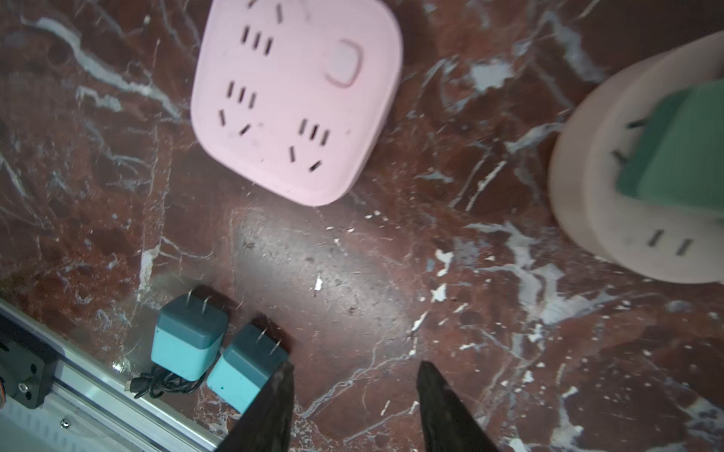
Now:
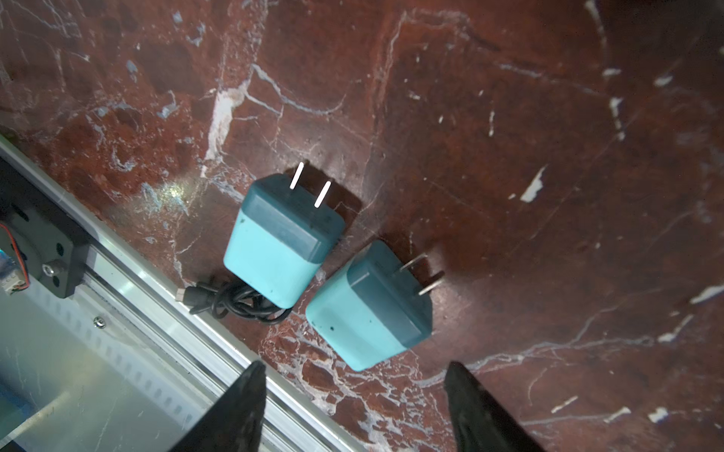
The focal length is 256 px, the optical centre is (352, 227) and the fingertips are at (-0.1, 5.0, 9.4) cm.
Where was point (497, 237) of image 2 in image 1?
[312, 311]
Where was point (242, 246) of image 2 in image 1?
[160, 346]
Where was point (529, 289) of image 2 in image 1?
[338, 338]
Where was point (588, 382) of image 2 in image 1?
[390, 389]
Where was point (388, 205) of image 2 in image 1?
[251, 302]
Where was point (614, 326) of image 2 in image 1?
[386, 351]
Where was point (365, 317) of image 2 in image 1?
[238, 377]
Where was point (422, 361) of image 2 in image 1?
[300, 398]
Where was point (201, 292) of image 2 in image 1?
[143, 380]
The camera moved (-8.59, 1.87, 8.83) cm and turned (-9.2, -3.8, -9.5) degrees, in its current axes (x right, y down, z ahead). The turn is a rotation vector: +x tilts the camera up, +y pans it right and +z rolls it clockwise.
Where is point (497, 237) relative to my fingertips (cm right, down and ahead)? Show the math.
Match in image 1: (312, 311)
Lens distortion: small
Corrected for the turn = (312, 311) rotated by (9.2, 3.8, 9.5) degrees = (321, 261)
Parallax in x = 321 − 497 = -176 px
Pixels from centre = 321 − 352 = -31 px
Depth = (focal length × move right − pixels from centre × move ahead) ÷ parallax = (256 × (-8.59) − (-31) × 8.83) ÷ (-176) = (-2199.04 − (-273.73)) ÷ (-176) = -1925.31 ÷ (-176) = 10.9 cm
Right of the camera = (x − centre x) × depth ÷ focal length = (497 − 352) × 10.9 ÷ 256 = 6.2 cm
Down from the camera = (y − centre y) × depth ÷ focal length = (237 − 227) × 10.9 ÷ 256 = 0.4 cm
From the fingertips = (right, down, depth) − fingertips = (6.2, 0.4, 10.9) − (-0.1, 5.0, 9.4) = (6.3, -4.6, 1.5) cm
Between the fingers? no
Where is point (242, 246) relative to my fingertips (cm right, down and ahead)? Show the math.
Match in image 1: (160, 346)
Lens distortion: small
Corrected for the turn = (160, 346) rotated by (9.2, 3.8, 9.5) degrees = (182, 267)
Parallax in x = 182 − 242 = -60 px
Pixels from centre = 182 − 352 = -170 px
Depth = (focal length × move right − pixels from centre × move ahead) ÷ parallax = (256 × (-8.59) − (-170) × 8.83) ÷ (-60) = (-2199.04 − (-1501.1)) ÷ (-60) = -697.94 ÷ (-60) = 11.6 cm
Right of the camera = (x − centre x) × depth ÷ focal length = (242 − 352) × 11.6 ÷ 256 = -5.0 cm
Down from the camera = (y − centre y) × depth ÷ focal length = (246 − 227) × 11.6 ÷ 256 = 0.9 cm
From the fingertips = (right, down, depth) − fingertips = (-5.0, 0.9, 11.6) − (-0.1, 5.0, 9.4) = (-4.9, -4.1, 2.2) cm
Between the fingers? no
